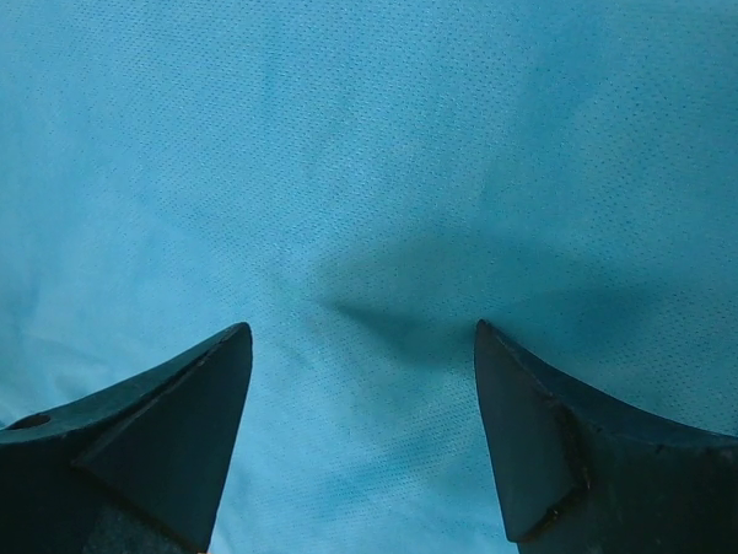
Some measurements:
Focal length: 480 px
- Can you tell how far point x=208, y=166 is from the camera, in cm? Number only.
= 16.8
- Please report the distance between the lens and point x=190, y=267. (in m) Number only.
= 0.188
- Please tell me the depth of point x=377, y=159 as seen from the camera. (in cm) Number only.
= 14.3
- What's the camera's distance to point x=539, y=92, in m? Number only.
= 0.119
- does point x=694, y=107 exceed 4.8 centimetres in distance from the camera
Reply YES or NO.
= YES
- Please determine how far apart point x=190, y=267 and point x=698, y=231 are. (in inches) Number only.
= 6.6
